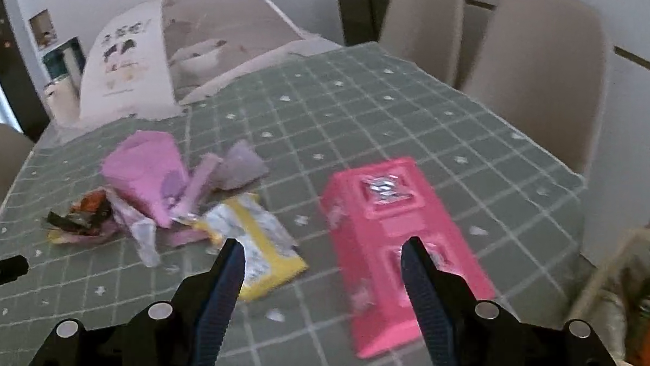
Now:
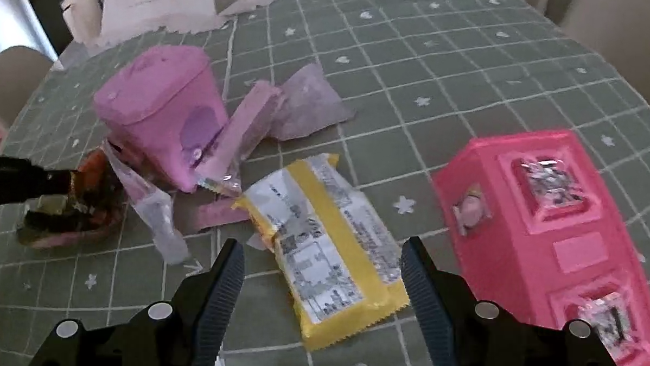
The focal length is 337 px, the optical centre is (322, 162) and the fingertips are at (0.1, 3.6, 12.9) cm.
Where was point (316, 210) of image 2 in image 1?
[243, 223]
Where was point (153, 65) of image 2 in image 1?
[139, 145]
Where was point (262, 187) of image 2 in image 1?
[211, 213]
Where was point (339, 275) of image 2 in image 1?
[257, 256]
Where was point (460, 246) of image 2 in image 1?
[333, 237]
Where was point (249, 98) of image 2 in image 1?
[202, 165]
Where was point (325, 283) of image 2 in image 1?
[249, 261]
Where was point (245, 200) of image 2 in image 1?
[201, 222]
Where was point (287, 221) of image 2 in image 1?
[227, 231]
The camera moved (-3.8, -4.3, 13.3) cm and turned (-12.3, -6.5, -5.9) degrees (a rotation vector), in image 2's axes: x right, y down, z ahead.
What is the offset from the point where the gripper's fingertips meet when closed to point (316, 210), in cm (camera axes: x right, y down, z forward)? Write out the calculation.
Match in image 1: (243, 223)
Lens distortion: small
Without the rotation = (243, 223) rotated by (12.3, 6.5, 5.9) degrees = (281, 143)
Shift in y = 143 - 210 = -67 px
Pixels from centre = 143 - 162 = -19 px
Depth = (focal length * move down - pixels from centre * move ahead) / shift = (337 * (-4.3) - (-19) * 13.3) / (-67) = (-1449.1 - (-252.7)) / (-67) = -1196.4 / (-67) = 17.9 cm
Right of the camera = (x - centre x) * depth / focal length = (316 - 322) * 17.9 / 337 = -0.3 cm
Down from the camera = (y - centre y) * depth / focal length = (210 - 162) * 17.9 / 337 = 2.5 cm
Offset = (right, down, depth) - fingertips = (-0.3, 2.5, 17.9) - (0.1, 3.6, 12.9) = (-0.4, -1.1, 5.0) cm
Would the fingertips close on that exact spot? no
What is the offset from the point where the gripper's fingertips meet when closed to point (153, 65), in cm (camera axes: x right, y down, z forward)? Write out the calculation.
Match in image 1: (139, 145)
Lens distortion: too large to triangulate
Estimated depth ≈ 20.5 cm
Right of the camera ≈ -11.7 cm
Down from the camera ≈ -6.7 cm
Offset = (right, down, depth) - fingertips = (-11.7, -6.7, 20.5) - (0.1, 3.6, 12.9) = (-11.8, -10.3, 7.6) cm
Would the fingertips close on that exact spot? no
